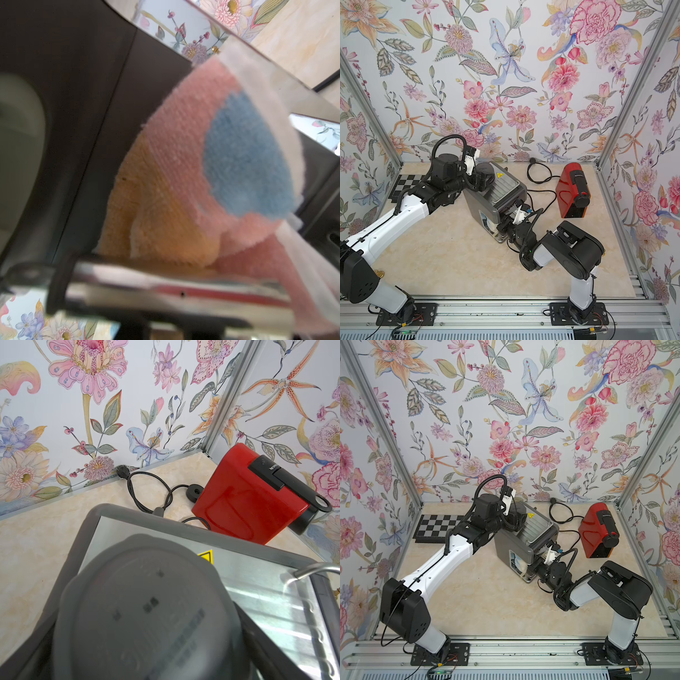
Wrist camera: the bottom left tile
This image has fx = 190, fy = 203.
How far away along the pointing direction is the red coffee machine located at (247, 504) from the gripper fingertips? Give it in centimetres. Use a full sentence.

Counting only the direction the gripper points, the red coffee machine located at (247, 504) is ahead of the jaw tips by 30.4 centimeters.

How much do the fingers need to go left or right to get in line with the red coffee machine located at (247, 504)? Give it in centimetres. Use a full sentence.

Centering the tool tip on the red coffee machine located at (247, 504) calls for a sideways translation of 21.1 centimeters to the right.

